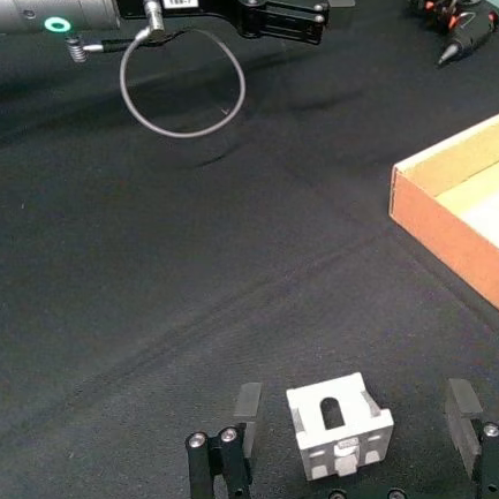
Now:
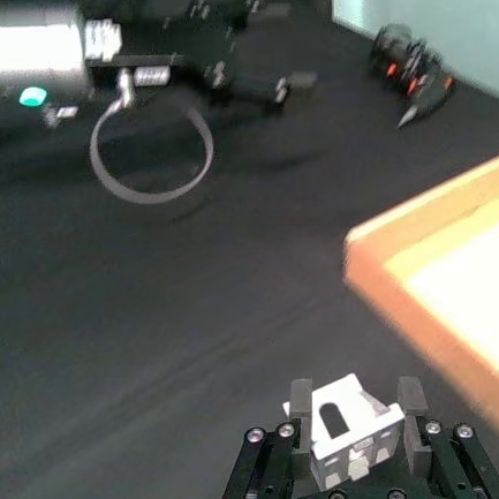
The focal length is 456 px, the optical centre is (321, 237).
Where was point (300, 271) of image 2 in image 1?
[341, 210]
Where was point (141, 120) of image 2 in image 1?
[169, 66]
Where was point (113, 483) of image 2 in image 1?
[157, 418]
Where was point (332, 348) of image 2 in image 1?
[378, 287]
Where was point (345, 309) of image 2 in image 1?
[390, 248]
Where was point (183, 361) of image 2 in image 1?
[223, 300]
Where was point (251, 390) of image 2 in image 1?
[295, 328]
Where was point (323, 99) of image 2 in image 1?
[357, 40]
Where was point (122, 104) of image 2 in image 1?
[151, 29]
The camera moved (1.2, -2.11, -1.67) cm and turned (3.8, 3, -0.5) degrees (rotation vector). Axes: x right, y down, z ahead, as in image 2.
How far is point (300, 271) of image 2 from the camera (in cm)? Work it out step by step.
In image 1: (341, 210)
Lens distortion: small
Corrected for the turn = (341, 210) rotated by (-3.8, -3, 0.5) degrees = (317, 240)
Parallax in y = 240 - 271 = -31 px
Pixels from centre = 240 - 237 = 3 px
Depth = (focal length * move down - pixels from centre * move ahead) / parallax = (456 * (-2.11) - 3 * (-1.67)) / (-31) = (-962.16 - (-5.01)) / (-31) = -957.15 / (-31) = 30.9 cm
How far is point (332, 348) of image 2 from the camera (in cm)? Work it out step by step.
In image 1: (378, 287)
Lens distortion: small
Corrected for the turn = (378, 287) rotated by (-3.8, -3, 0.5) degrees = (354, 318)
Parallax in y = 318 - 348 = -30 px
Pixels from centre = 318 - 237 = 81 px
Depth = (focal length * move down - pixels from centre * move ahead) / parallax = (456 * (-2.11) - 81 * (-1.67)) / (-30) = (-962.16 - (-135.27)) / (-30) = -826.89 / (-30) = 27.6 cm
